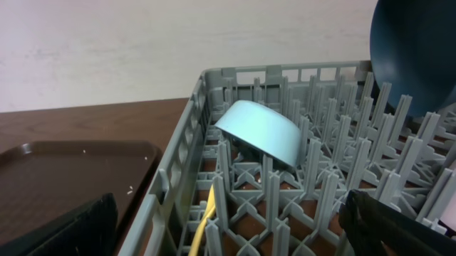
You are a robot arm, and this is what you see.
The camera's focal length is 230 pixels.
(1) Where along the depth axis is the light blue bowl, counting from the camera, in inches?
Solution: Close to 10.1 in.
(2) What is the real-world size of the light blue bowl at its longest, in inches?
Solution: About 3.8 in, I think.
(3) Tell me the distance from the viewpoint to the dark blue plate. [inches]
Solution: It's roughly 14.0 in from the lens.
